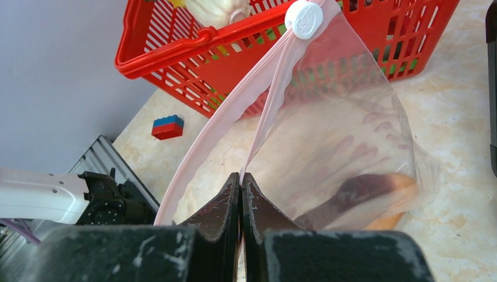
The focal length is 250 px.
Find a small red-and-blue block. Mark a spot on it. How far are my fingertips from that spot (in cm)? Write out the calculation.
Where the fingertips would meet: pixel (241, 177), depth ≈ 14.9 cm
Small red-and-blue block: pixel (168, 126), depth ≈ 56.5 cm
Forward = object depth - fingertip depth = 56.5 - 14.9 = 41.6 cm
Right of the fingertips ≈ -17.5 cm
Down from the fingertips ≈ -5.8 cm
Distance = √(forward² + right² + down²) = √(41.6² + (-17.5)² + (-5.8)²) = 45.5 cm
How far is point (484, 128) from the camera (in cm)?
34.9
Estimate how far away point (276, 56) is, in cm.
12.5
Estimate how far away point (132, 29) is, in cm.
38.1
